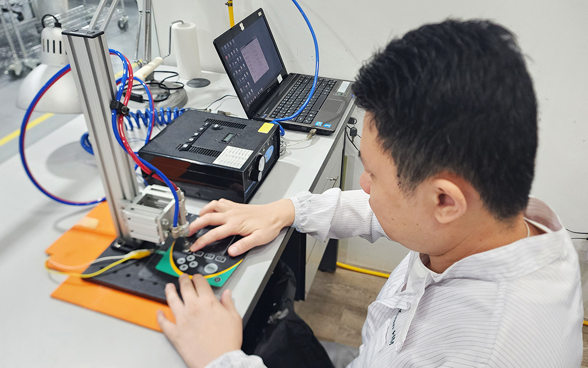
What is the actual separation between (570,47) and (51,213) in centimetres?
164

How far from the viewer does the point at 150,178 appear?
1009 mm

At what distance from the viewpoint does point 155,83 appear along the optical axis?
1.47m

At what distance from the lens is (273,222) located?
2.92 ft

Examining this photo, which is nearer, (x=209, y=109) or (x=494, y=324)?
(x=494, y=324)

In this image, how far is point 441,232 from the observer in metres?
0.61

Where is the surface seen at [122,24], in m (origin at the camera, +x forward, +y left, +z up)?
(1.60, 0.70, 0.64)

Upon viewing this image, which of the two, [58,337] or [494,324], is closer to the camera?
[494,324]

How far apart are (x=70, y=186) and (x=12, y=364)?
51 cm

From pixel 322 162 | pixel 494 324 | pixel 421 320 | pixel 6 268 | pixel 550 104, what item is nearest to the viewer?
pixel 494 324

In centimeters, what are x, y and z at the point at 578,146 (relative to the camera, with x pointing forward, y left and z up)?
(145, -105, 14)

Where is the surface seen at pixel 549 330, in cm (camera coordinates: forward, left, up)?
(54, -35, -20)

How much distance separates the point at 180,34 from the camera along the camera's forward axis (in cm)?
150

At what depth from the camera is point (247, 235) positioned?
0.85 m

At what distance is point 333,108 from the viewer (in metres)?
1.37

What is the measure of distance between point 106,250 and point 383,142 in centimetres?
60

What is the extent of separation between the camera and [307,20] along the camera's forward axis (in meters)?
1.49

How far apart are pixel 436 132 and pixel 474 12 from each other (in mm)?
1097

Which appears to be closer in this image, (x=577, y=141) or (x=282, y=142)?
(x=282, y=142)

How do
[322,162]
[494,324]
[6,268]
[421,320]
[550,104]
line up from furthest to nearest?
1. [550,104]
2. [322,162]
3. [6,268]
4. [421,320]
5. [494,324]

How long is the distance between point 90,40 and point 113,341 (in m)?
0.50

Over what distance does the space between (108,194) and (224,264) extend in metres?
0.26

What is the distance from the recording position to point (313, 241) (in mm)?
1380
